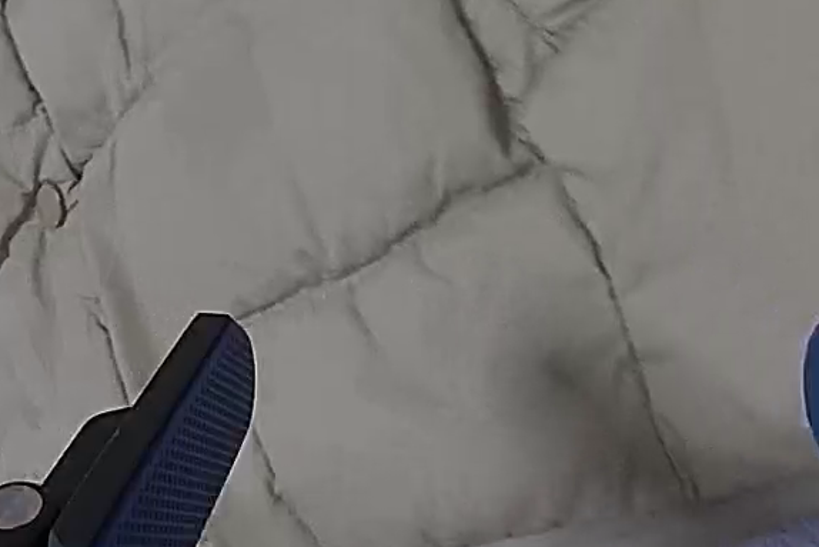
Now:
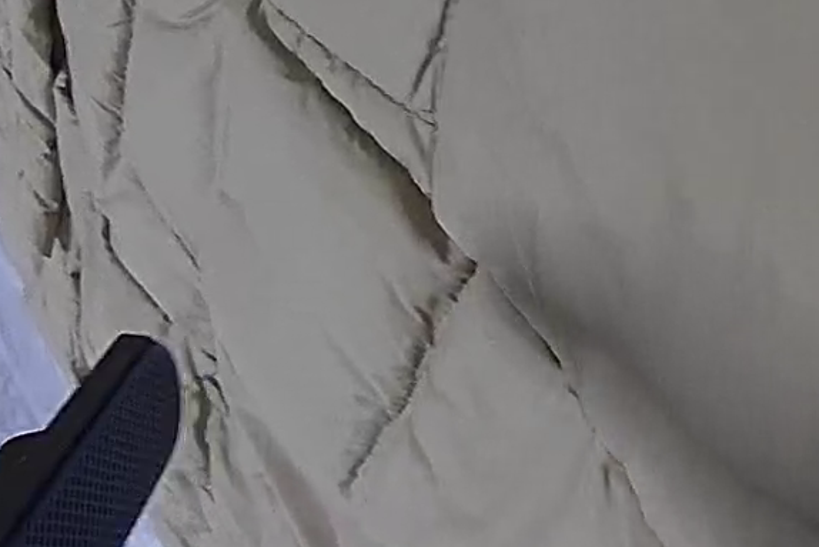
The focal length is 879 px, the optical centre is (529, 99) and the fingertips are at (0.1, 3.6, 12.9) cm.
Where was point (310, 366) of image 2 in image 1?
[250, 210]
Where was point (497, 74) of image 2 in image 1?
[668, 44]
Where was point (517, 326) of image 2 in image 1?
[569, 227]
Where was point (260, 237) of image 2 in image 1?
[283, 73]
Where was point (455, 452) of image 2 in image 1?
[424, 327]
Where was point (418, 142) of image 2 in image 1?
[530, 54]
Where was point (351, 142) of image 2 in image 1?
[456, 29]
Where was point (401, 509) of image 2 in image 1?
[297, 368]
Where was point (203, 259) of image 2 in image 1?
[153, 67]
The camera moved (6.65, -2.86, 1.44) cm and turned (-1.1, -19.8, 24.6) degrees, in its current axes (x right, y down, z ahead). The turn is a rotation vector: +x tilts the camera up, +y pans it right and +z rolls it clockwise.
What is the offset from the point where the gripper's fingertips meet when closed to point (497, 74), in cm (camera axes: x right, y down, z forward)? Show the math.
Same point in image 1: (668, 44)
Lens distortion: small
With the camera's turn undone = (668, 44) rotated by (1.1, 19.8, -24.6) degrees = (956, -109)
Shift in x = 956 - 497 = 459 px
Pixels from centre = 956 - 529 = 427 px
Depth = (focal length × move right - pixels from centre × move ahead) / shift = (879 × 6.65 - 427 × 1.44) / 459 = (5845.35 - 614.88) / 459 = 5230.47 / 459 = 11.4 cm
Right of the camera = (x - centre x) × depth / focal length = (497 - 529) × 11.4 / 879 = -0.4 cm
Down from the camera = (y - centre y) × depth / focal length = (74 - 99) × 11.4 / 879 = -0.3 cm
From the fingertips = (right, down, depth) - fingertips = (-0.4, -0.3, 11.4) - (0.1, 3.6, 12.9) = (-0.5, -3.9, -1.5) cm
Between the fingers? no
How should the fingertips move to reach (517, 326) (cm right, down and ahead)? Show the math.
Same point in image 1: (569, 227)
Lens distortion: small
With the camera's turn undone = (569, 227) rotated by (1.1, 19.8, -24.6) degrees = (934, 122)
Shift in x = 934 - 517 = 417 px
Pixels from centre = 934 - 529 = 405 px
Depth = (focal length × move right - pixels from centre × move ahead) / shift = (879 × 6.65 - 405 × 1.44) / 417 = (5845.35 - 583.2) / 417 = 5262.15 / 417 = 12.6 cm
Right of the camera = (x - centre x) × depth / focal length = (517 - 529) × 12.6 / 879 = -0.2 cm
Down from the camera = (y - centre y) × depth / focal length = (326 - 99) × 12.6 / 879 = 3.3 cm
From the fingertips = (right, down, depth) - fingertips = (-0.2, 3.3, 12.6) - (0.1, 3.6, 12.9) = (-0.3, -0.3, -0.3) cm
Between the fingers? yes
